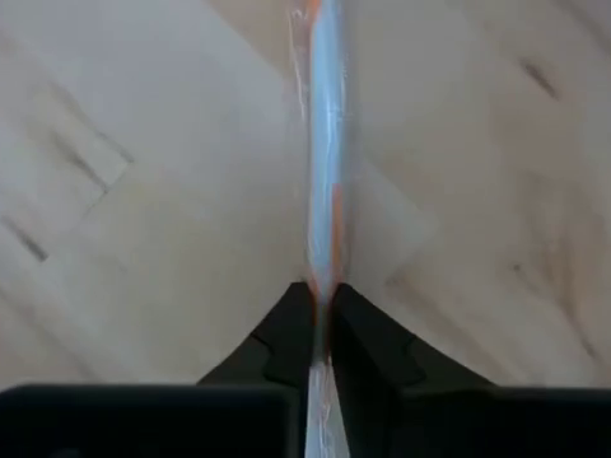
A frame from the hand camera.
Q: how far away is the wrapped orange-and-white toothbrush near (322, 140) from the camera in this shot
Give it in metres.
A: ~0.092 metres
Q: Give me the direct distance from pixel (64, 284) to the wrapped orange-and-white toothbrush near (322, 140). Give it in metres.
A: ~0.070 metres
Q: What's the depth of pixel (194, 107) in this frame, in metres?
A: ~0.091 metres
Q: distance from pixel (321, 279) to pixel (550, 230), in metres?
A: ~0.052 metres
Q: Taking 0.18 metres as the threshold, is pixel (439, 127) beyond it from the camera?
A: No
